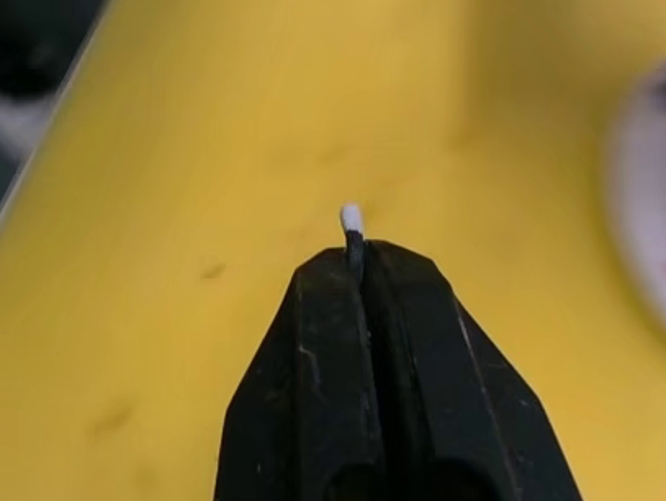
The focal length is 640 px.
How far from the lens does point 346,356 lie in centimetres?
6.9

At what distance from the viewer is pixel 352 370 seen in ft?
0.219

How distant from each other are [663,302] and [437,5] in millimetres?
107

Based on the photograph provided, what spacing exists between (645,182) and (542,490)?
146 mm

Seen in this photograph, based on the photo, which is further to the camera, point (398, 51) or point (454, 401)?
point (398, 51)

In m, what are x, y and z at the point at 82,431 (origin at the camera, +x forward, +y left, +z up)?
(0.143, 0.056, -0.040)

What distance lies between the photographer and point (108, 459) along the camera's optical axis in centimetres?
14.2

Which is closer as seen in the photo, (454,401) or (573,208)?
(454,401)

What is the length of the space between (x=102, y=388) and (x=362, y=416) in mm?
102

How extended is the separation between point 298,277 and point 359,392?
2.2 cm

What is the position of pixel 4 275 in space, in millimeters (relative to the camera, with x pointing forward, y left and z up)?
(149, 79, -6)

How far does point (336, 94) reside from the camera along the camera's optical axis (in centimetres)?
17.9

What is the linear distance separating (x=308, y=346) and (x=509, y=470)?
0.023 metres

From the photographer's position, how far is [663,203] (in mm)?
181

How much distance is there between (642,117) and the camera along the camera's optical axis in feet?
0.616

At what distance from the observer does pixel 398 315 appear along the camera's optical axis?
0.074 metres

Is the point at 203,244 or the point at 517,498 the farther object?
the point at 203,244

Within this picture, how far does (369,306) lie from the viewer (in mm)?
81

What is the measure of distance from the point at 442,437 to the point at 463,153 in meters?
0.133

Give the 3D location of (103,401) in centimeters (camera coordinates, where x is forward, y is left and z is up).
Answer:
(14.6, 5.2, -3.4)

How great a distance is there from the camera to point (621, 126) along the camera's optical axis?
0.190 metres
